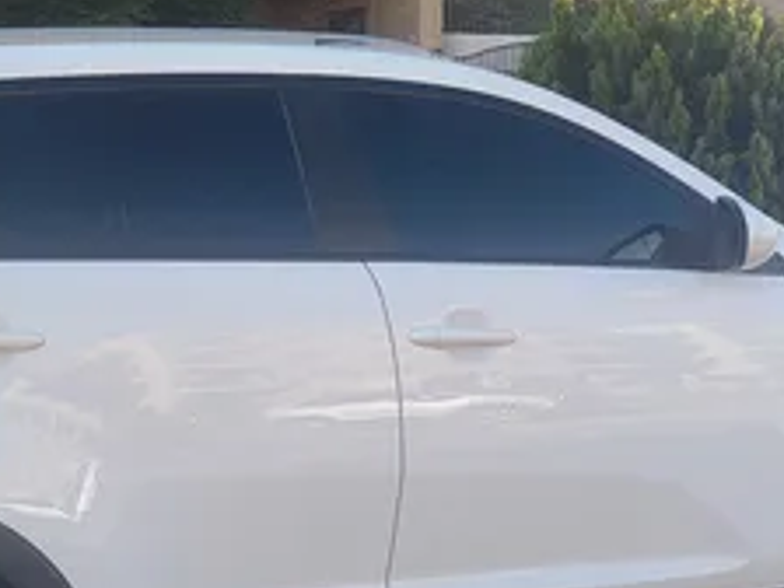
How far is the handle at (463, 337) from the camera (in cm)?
314.7
